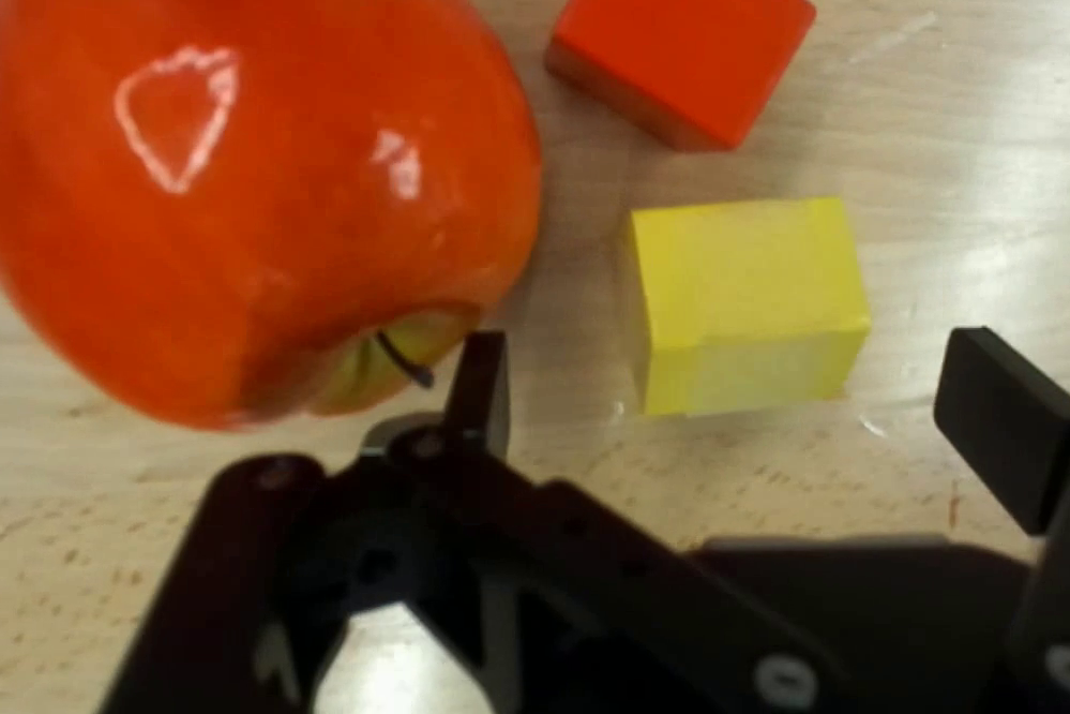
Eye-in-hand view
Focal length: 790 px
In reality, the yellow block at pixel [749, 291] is 41 mm wide.
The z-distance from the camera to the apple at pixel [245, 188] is 92 mm.
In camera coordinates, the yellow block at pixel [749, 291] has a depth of 138 mm.
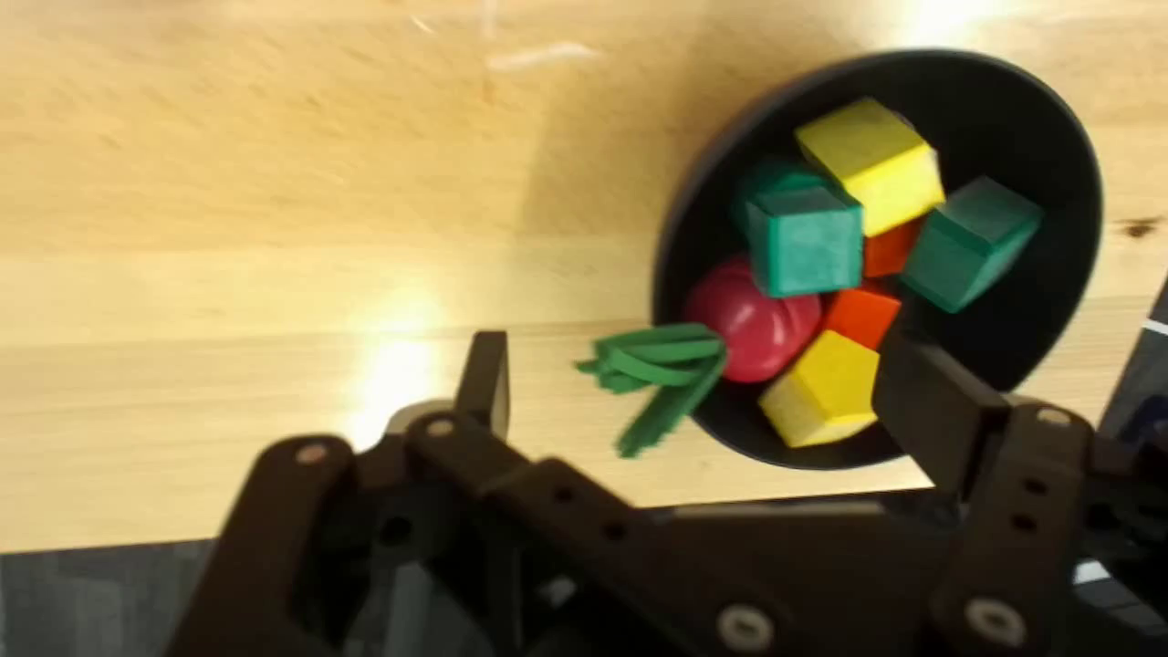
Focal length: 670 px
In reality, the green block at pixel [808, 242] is 39 mm wide.
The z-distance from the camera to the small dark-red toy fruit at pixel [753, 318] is 268 mm.
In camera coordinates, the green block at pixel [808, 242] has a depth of 240 mm.
